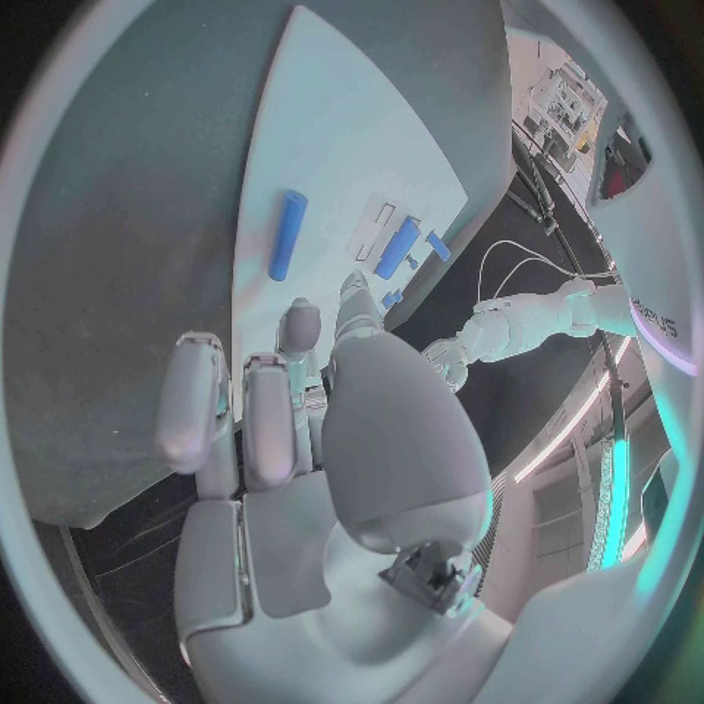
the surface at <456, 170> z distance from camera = 0.201 m
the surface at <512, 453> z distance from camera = 0.895 m
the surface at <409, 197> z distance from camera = 0.183 m
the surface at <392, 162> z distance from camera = 0.132 m
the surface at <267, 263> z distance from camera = 0.130 m
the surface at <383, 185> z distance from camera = 0.147 m
